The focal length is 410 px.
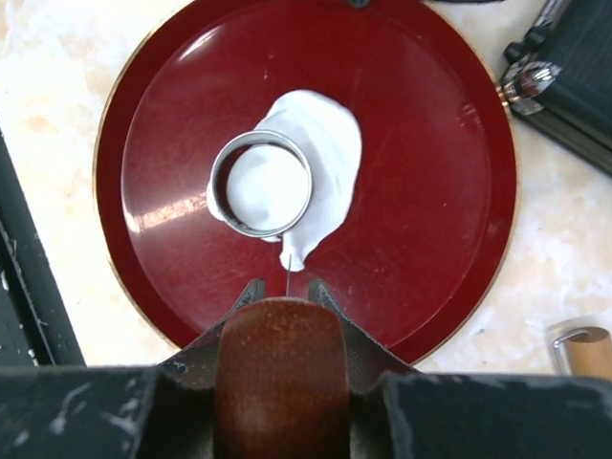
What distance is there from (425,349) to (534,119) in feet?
0.607

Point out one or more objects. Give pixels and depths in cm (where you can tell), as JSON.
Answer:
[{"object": "dough", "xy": [332, 142], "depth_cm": 30.4}, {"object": "brown wooden tool handle", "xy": [281, 373]}, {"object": "round red plate", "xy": [431, 191], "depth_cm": 31.9}, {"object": "clear ring cutter", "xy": [261, 181]}, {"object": "small wood-handled roller", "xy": [589, 353], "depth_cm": 30.7}]

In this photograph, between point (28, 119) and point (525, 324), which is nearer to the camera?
point (28, 119)

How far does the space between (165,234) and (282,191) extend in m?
0.094

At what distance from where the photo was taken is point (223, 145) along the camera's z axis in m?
0.311

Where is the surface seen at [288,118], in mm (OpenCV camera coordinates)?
(-13, -82, 305)

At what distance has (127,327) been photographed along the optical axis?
0.317 m

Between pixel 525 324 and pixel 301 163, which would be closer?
pixel 301 163

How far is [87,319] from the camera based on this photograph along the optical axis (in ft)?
1.034

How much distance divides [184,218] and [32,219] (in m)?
0.118

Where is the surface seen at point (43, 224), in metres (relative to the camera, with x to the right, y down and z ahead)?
(-0.200, -0.004, 0.311)

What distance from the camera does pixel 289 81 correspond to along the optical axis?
0.311m

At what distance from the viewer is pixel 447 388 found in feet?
0.109

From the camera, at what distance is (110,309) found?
316 millimetres

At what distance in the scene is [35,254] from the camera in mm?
315

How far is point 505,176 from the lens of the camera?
12.18 inches

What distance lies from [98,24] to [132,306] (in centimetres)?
21.1
